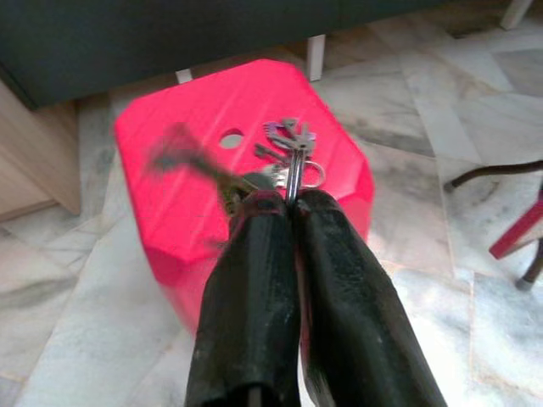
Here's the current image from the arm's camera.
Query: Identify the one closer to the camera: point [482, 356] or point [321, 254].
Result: point [321, 254]
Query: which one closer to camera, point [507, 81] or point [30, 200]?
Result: point [30, 200]
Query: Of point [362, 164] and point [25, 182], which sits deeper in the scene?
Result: point [25, 182]
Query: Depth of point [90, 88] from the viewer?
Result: approximately 81.3cm
